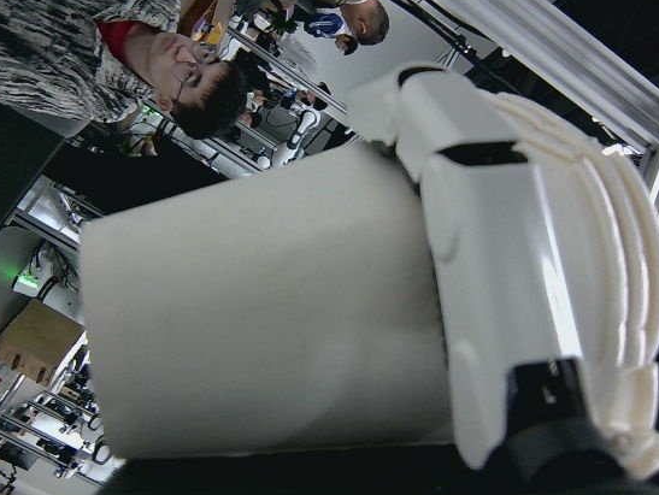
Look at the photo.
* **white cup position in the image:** (268,322)
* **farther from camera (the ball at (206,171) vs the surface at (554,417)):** not in this picture
